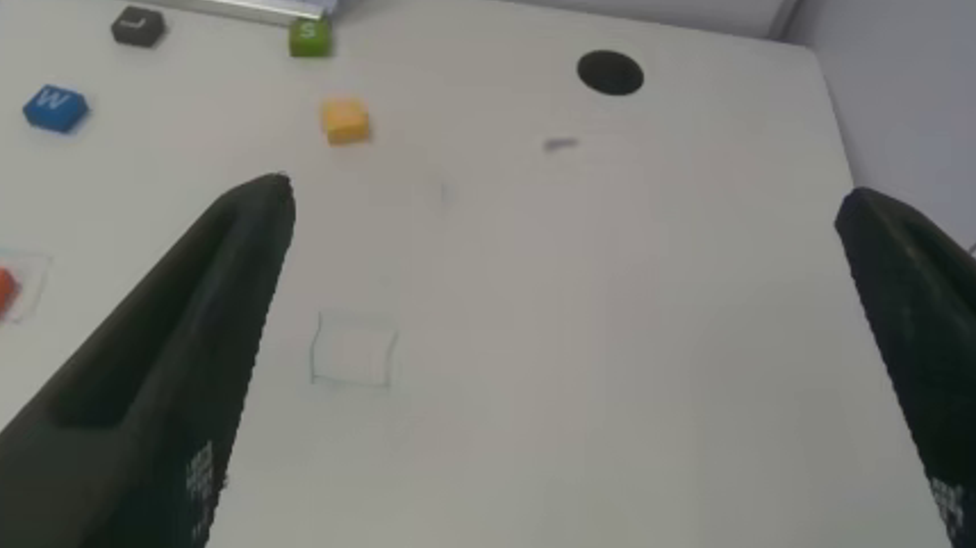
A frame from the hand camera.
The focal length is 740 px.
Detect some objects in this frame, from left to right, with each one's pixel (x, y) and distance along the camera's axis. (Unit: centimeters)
1. blue letter block: [58, 110], 52.8 cm
2. black letter block: [135, 26], 58.7 cm
3. green letter block: [305, 37], 60.3 cm
4. yellow block: [342, 121], 55.0 cm

